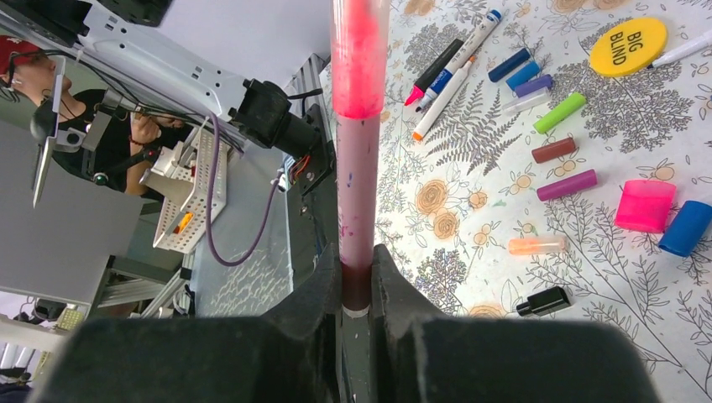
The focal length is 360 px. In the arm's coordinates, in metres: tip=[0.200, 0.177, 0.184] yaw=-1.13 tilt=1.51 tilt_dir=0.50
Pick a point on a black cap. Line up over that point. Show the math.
Black cap: at (547, 301)
Spot straight below the gripper: (543, 333)
Gap right in the picture ≈ 0.013 m
Gap up in the picture ≈ 0.017 m
Picture right, in the arm's axes = (cos(yaw), sin(yaw)) = (cos(-1.13), sin(-1.13)) = (0.427, -0.904)
Picture up, in the arm's axes = (-sin(yaw), cos(yaw)) = (0.904, 0.427)
Move = gap right * picture right + gap up * picture up = 0.013 * (0.427, -0.904) + 0.017 * (0.904, 0.427) = (0.021, -0.004) m
New position = tip + move = (0.200, 0.177) + (0.021, -0.004) = (0.221, 0.173) m
Length of the move = sqrt(0.021^2 + (-0.004)^2) = 0.021 m
Already lined up (within 0.02 m)? 0.021 >= 0.02, so no
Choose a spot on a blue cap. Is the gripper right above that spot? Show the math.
Blue cap: at (688, 227)
Spot straight below the gripper: (543, 333)
Gap right in the picture ≈ 0.101 m
Gap up in the picture ≈ 0.038 m
Picture right, in the arm's axes = (cos(yaw), sin(yaw)) = (cos(-1.13), sin(-1.13)) = (0.427, -0.904)
Picture up, in the arm's axes = (-sin(yaw), cos(yaw)) = (0.904, 0.427)
Move = gap right * picture right + gap up * picture up = 0.101 * (0.427, -0.904) + 0.038 * (0.904, 0.427) = (0.077, -0.075) m
New position = tip + move = (0.200, 0.177) + (0.077, -0.075) = (0.277, 0.102) m
Length of the move = sqrt(0.077^2 + (-0.075)^2) = 0.107 m
Lined up (within 0.02 m)? 0.107 >= 0.02, so no
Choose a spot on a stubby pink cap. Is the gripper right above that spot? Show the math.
Stubby pink cap: at (646, 197)
Spot straight below the gripper: (543, 333)
Gap right in the picture ≈ 0.091 m
Gap up in the picture ≈ 0.063 m
Picture right, in the arm's axes = (cos(yaw), sin(yaw)) = (cos(-1.13), sin(-1.13)) = (0.427, -0.904)
Picture up, in the arm's axes = (-sin(yaw), cos(yaw)) = (0.904, 0.427)
Move = gap right * picture right + gap up * picture up = 0.091 * (0.427, -0.904) + 0.063 * (0.904, 0.427) = (0.096, -0.055) m
New position = tip + move = (0.200, 0.177) + (0.096, -0.055) = (0.296, 0.122) m
Length of the move = sqrt(0.096^2 + (-0.055)^2) = 0.111 m
Lined up (within 0.02 m)? 0.111 >= 0.02, so no
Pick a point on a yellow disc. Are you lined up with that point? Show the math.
Yellow disc: at (629, 46)
Spot straight below the gripper: (543, 333)
Gap right in the picture ≈ 0.128 m
Gap up in the picture ≈ 0.193 m
Picture right, in the arm's axes = (cos(yaw), sin(yaw)) = (cos(-1.13), sin(-1.13)) = (0.427, -0.904)
Picture up, in the arm's axes = (-sin(yaw), cos(yaw)) = (0.904, 0.427)
Move = gap right * picture right + gap up * picture up = 0.128 * (0.427, -0.904) + 0.193 * (0.904, 0.427) = (0.229, -0.033) m
New position = tip + move = (0.200, 0.177) + (0.229, -0.033) = (0.429, 0.144) m
Length of the move = sqrt(0.229^2 + (-0.033)^2) = 0.231 m
Lined up (within 0.02 m)? 0.231 >= 0.02, so no
